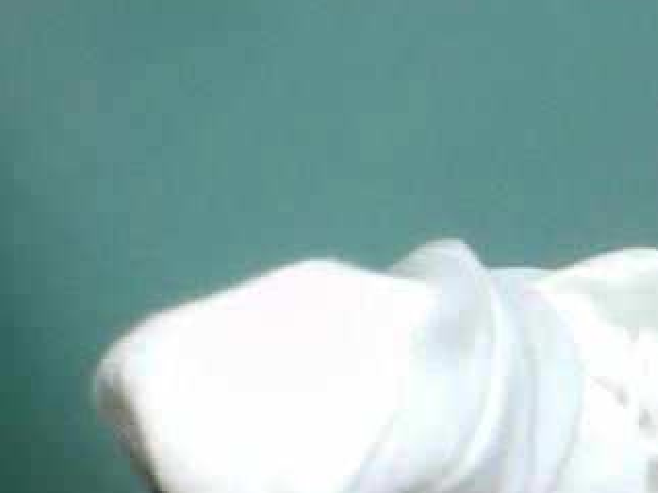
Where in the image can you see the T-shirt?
[426,436]

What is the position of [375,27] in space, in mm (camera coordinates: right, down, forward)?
(23, -110, 514)

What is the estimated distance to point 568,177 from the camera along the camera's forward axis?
1.604 feet

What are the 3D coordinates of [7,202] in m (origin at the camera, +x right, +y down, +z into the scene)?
(-0.147, -0.020, 0.456)

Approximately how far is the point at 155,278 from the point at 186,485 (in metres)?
0.35

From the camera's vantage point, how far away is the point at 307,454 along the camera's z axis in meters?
0.10

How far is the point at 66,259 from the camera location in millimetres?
447

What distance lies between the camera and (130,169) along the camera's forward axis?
0.47m

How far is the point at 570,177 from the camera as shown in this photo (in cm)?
48.9

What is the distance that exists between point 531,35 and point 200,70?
0.547 ft

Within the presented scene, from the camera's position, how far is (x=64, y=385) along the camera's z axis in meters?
0.42

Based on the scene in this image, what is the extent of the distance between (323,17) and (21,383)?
23.4cm

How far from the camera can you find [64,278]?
444 millimetres

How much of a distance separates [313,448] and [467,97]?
0.41 metres

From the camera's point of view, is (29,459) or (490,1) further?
(490,1)

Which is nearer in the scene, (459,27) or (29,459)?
(29,459)

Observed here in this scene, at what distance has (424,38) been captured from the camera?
1.688ft
